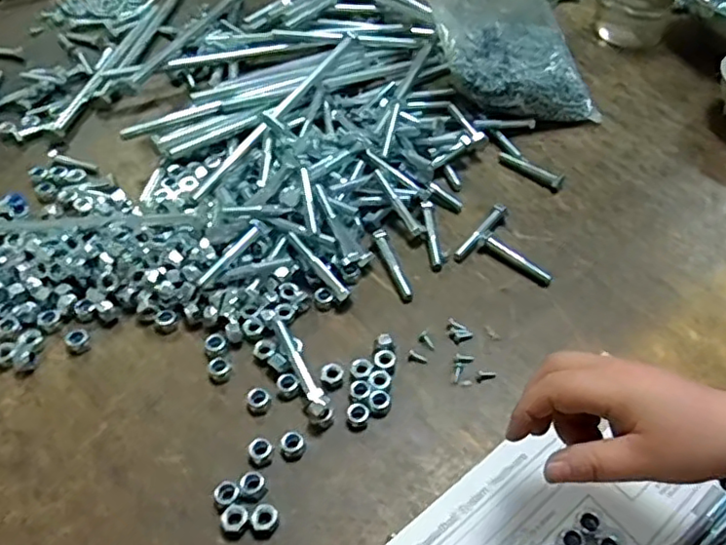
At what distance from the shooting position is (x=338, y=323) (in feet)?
1.660

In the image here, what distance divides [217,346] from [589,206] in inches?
14.06

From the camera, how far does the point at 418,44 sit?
0.733 meters

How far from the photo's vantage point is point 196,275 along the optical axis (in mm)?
513

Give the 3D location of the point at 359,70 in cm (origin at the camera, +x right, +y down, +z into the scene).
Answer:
(-0.2, -22.4, 70.3)

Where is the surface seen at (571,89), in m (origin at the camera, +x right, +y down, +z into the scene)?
(0.223, -0.196, 0.648)

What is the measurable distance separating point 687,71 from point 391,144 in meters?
0.412

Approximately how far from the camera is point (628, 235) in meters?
0.556

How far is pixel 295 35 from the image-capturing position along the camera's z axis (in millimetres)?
708

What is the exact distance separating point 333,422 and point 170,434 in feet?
0.375

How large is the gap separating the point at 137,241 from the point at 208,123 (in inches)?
6.59

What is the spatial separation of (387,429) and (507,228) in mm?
229

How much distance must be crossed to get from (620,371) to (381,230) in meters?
0.287

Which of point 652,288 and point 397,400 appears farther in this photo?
point 652,288

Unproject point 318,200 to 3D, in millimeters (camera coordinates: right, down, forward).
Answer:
(-35, -60, 528)

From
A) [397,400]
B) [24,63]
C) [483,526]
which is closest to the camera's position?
[483,526]

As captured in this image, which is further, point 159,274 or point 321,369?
point 159,274

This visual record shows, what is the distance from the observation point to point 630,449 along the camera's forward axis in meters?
0.291

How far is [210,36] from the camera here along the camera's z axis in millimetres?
750

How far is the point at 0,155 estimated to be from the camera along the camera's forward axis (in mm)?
649

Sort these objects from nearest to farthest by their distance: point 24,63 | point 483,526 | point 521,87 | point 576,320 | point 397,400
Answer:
point 483,526, point 397,400, point 576,320, point 521,87, point 24,63

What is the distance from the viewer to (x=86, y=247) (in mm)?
527
